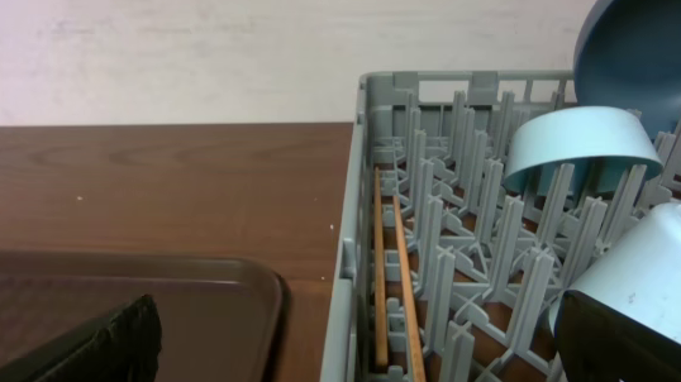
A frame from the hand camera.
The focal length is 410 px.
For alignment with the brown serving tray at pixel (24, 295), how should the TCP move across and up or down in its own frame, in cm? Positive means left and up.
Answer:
[+26.2, -15.1]
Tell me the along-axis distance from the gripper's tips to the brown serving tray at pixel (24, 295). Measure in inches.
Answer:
7.3
